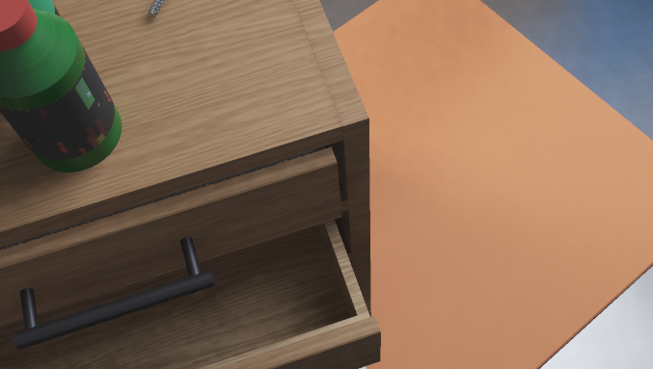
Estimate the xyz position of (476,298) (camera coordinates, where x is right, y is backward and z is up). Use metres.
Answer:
(0.181, -0.928, -0.137)

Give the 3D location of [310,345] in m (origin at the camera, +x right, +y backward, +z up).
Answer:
(-0.011, -0.511, -0.107)

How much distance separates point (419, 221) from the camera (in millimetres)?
978

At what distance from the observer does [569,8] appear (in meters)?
1.973

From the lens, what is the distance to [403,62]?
1092 millimetres

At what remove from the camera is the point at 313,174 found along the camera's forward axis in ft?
1.523

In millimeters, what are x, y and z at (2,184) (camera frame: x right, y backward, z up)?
(-188, -444, 0)

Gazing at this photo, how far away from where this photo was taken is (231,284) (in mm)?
616

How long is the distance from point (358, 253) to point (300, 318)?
2.88 inches

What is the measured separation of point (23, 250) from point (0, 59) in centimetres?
12.8

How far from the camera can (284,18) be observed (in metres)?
0.488

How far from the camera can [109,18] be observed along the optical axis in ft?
1.628

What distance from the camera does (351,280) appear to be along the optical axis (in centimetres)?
54.5

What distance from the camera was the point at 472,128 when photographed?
1036mm

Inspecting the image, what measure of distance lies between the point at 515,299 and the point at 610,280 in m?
0.117
